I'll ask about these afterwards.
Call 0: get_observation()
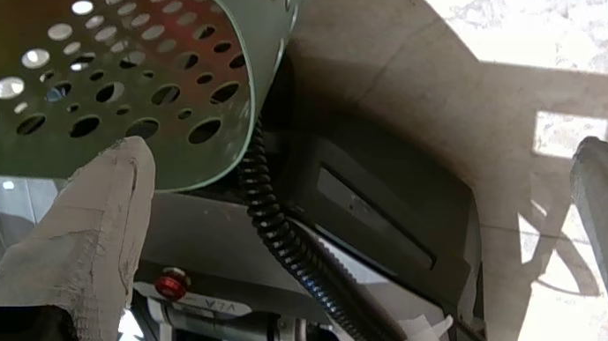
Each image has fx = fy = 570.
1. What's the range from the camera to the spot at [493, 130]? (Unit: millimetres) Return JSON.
{"answer_mm": 578}
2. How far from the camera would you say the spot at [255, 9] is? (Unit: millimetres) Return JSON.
{"answer_mm": 216}
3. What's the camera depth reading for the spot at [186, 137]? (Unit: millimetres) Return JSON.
{"answer_mm": 303}
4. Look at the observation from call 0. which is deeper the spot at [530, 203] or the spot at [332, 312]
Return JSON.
{"answer": "spot at [530, 203]"}
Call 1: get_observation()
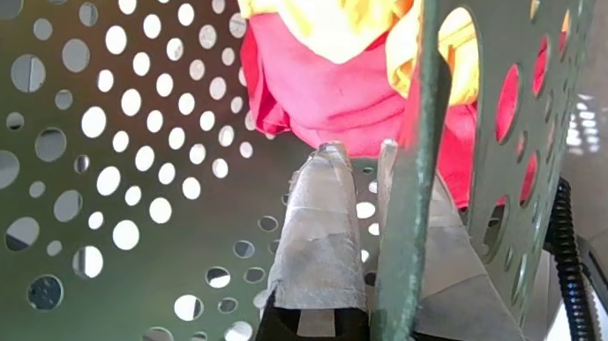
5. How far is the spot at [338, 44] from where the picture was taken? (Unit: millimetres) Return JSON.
{"answer_mm": 270}
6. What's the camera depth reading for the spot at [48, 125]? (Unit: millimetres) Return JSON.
{"answer_mm": 254}
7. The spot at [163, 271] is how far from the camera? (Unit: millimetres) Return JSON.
{"answer_mm": 305}
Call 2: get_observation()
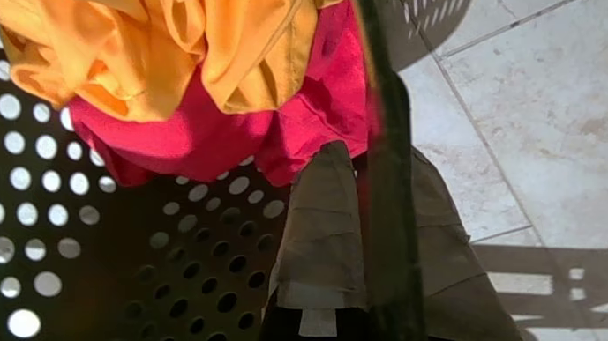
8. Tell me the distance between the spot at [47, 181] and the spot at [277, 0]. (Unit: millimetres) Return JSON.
{"answer_mm": 183}
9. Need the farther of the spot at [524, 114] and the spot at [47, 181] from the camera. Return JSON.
{"answer": "spot at [524, 114]"}
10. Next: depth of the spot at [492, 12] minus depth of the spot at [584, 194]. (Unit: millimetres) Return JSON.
{"answer_mm": -94}
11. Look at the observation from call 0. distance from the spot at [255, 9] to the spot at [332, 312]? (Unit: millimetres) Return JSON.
{"answer_mm": 245}
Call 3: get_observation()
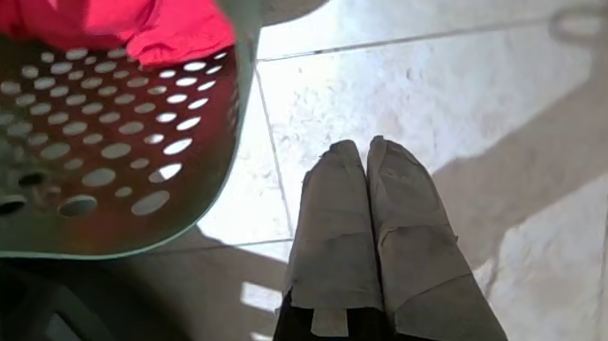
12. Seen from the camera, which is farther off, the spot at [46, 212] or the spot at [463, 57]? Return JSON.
{"answer": "spot at [463, 57]"}
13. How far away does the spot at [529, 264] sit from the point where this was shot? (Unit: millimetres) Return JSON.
{"answer_mm": 618}
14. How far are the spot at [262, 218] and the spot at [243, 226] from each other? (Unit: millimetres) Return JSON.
{"answer_mm": 25}
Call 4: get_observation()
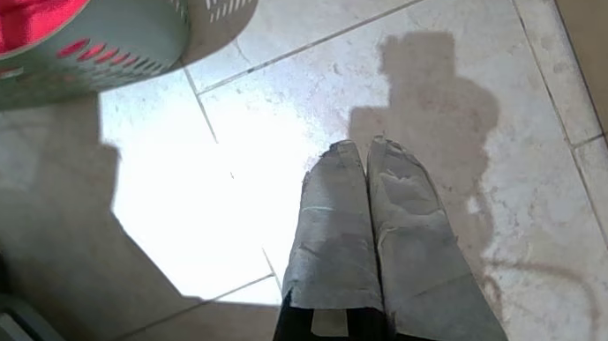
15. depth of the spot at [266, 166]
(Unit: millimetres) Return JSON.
{"answer_mm": 590}
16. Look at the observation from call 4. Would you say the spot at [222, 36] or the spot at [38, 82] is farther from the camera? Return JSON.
{"answer": "spot at [222, 36]"}
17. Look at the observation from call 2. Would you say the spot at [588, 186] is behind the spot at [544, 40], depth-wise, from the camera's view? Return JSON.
{"answer": true}
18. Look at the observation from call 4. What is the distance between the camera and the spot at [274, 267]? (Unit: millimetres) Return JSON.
{"answer_mm": 600}
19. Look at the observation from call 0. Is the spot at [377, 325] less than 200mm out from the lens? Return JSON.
{"answer": false}
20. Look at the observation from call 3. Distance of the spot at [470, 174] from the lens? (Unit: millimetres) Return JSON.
{"answer_mm": 574}
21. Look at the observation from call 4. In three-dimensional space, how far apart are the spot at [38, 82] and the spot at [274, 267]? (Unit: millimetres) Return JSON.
{"answer_mm": 315}
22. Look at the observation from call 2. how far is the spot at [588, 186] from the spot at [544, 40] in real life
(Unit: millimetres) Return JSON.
{"answer_mm": 154}
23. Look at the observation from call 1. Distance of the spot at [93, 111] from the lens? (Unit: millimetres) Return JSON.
{"answer_mm": 271}
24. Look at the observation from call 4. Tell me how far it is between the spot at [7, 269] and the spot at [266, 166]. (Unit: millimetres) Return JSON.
{"answer_mm": 289}
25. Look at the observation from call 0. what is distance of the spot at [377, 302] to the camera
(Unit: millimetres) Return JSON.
{"answer_mm": 419}
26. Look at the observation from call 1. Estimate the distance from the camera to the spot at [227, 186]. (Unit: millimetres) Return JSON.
{"answer_mm": 337}
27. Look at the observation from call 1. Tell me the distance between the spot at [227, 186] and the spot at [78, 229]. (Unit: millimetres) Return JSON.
{"answer_mm": 92}
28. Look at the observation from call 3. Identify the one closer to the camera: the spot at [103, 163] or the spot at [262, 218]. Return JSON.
{"answer": "spot at [103, 163]"}
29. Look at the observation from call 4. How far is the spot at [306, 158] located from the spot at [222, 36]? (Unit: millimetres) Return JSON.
{"answer_mm": 152}
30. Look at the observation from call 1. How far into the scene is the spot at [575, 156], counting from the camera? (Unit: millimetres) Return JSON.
{"answer_mm": 690}
